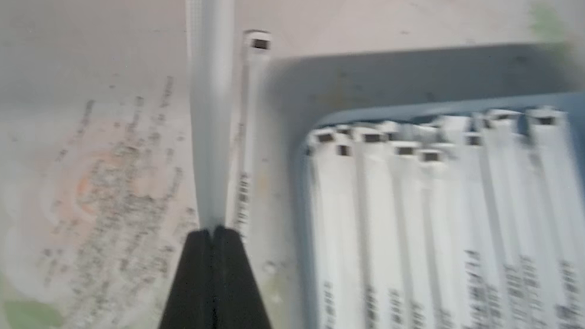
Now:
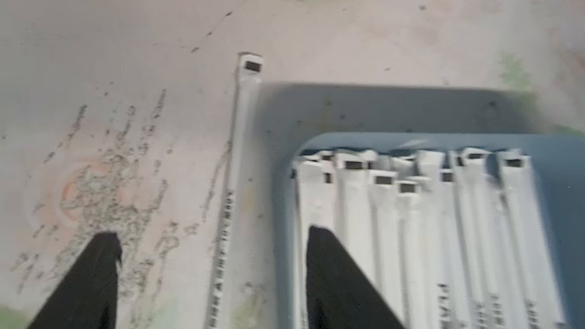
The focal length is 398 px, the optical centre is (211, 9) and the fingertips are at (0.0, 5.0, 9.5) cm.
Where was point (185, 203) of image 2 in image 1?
[201, 189]
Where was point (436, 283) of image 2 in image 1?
[464, 250]
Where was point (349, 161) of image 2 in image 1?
[367, 134]
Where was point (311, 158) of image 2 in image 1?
[326, 132]
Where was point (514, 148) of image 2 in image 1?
[546, 105]
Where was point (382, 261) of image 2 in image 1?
[406, 232]
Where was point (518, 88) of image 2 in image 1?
[551, 39]
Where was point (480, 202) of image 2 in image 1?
[510, 164]
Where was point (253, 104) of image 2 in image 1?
[264, 83]
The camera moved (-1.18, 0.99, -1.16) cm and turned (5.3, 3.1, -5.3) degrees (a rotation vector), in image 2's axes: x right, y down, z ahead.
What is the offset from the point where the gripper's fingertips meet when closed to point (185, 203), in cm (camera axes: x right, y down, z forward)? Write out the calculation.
Same point in image 1: (201, 189)
Lens distortion: small
With the camera's turn undone = (201, 189) rotated by (-5.3, -3.1, 5.3) degrees = (159, 233)
Disparity in y = 233 - 203 = 30 px
Pixels from centre = 233 - 9 = 224 px
Depth = (focal length * move down - pixels from centre * move ahead) / disparity = (398 * 0.99 - 224 * (-1.16)) / 30 = (394.02 - (-259.84)) / 30 = 653.86 / 30 = 21.8 cm
Right of the camera ~ -1.4 cm
Down from the camera ~ 9.9 cm
Offset = (right, down, depth) - fingertips = (-1.4, 9.9, 21.8) - (0.0, 5.0, 9.5) = (-1.4, 4.9, 12.3) cm
Between the fingers? no
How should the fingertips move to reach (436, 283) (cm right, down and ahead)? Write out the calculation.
Same point in image 1: (464, 250)
Lens distortion: small
With the camera's turn undone = (464, 250) rotated by (-5.3, -3.1, 5.3) degrees = (424, 317)
Disparity in y = 317 - 283 = 34 px
Pixels from centre = 317 - 9 = 308 px
Depth = (focal length * move down - pixels from centre * move ahead) / disparity = (398 * 0.99 - 308 * (-1.16)) / 34 = (394.02 - (-357.28)) / 34 = 751.3 / 34 = 22.1 cm
Right of the camera ~ 12.6 cm
Down from the camera ~ 14.3 cm
Offset = (right, down, depth) - fingertips = (12.6, 14.3, 22.1) - (0.0, 5.0, 9.5) = (12.6, 9.3, 12.6) cm
Between the fingers? no
